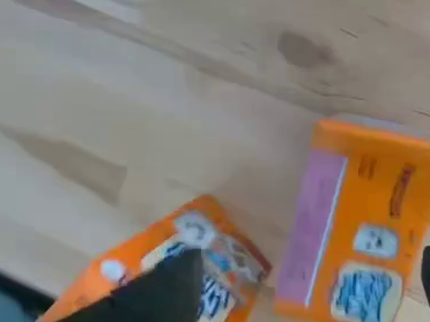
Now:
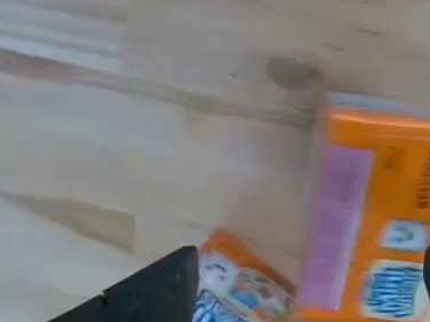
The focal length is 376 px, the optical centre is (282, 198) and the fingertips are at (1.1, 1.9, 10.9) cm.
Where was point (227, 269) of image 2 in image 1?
[206, 230]
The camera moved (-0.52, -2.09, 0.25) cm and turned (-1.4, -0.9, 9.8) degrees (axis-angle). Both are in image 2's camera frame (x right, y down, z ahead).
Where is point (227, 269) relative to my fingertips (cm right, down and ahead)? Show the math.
In image 1: (206, 230)
Lens distortion: small
With the camera's turn undone = (206, 230) rotated by (1.4, 0.9, -9.8) degrees = (218, 233)
Disparity in y = 233 - 269 = -36 px
Pixels from centre = 233 - 198 = 35 px
Depth = (focal length · move down - pixels from centre · move ahead) / disparity = (376 · (-2.09) - 35 · 0.25) / (-36) = (-785.84 - 8.75) / (-36) = -794.59 / (-36) = 22.1 cm
Right of the camera = (x - centre x) · depth / focal length = (227 - 282) · 22.1 / 376 = -3.2 cm
Down from the camera = (y - centre y) · depth / focal length = (269 - 198) · 22.1 / 376 = 4.2 cm
Offset = (right, down, depth) - fingertips = (-3.2, 4.2, 22.1) - (1.1, 1.9, 10.9) = (-4.3, 2.3, 11.2) cm
Would the fingertips close on that exact spot? no
